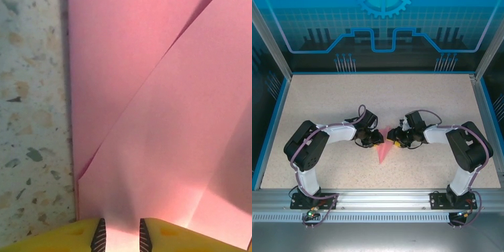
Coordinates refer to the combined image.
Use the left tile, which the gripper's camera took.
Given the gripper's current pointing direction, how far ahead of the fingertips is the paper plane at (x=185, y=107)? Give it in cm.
1.6 cm
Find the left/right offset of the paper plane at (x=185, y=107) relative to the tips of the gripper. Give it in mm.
Right 21 mm
